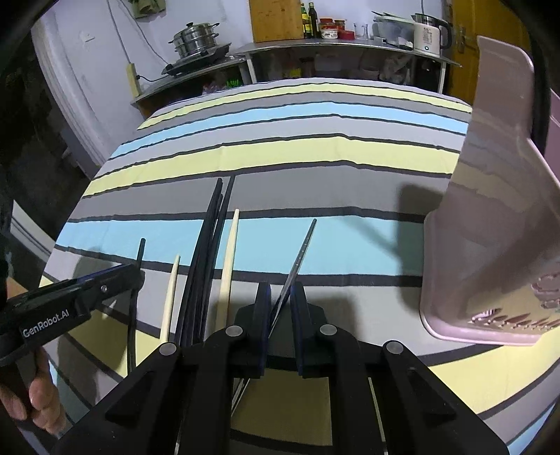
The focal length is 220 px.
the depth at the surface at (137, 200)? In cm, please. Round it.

around 21 cm

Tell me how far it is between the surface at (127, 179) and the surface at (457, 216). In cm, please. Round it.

around 36 cm

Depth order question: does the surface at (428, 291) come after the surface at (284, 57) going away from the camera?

no

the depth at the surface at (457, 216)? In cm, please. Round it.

around 8 cm

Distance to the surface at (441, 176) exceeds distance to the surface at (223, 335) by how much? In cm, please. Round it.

around 8 cm

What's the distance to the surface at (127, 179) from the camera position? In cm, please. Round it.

around 25 cm

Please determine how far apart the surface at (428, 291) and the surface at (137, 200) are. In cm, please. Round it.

around 29 cm

